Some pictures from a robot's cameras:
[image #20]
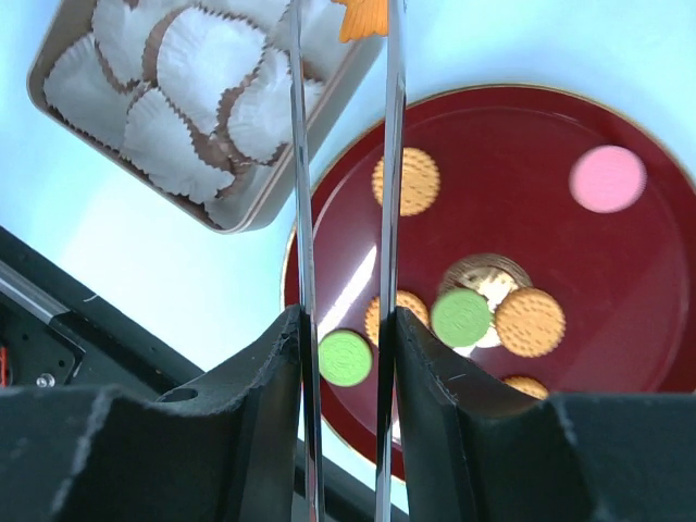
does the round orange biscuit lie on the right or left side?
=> right
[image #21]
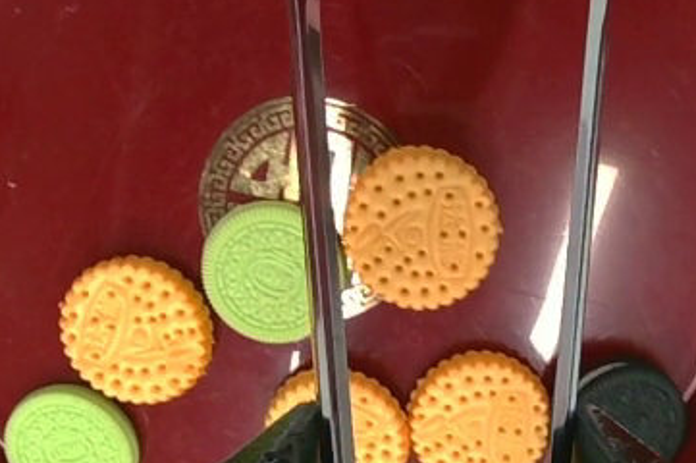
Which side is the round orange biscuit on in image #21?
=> left
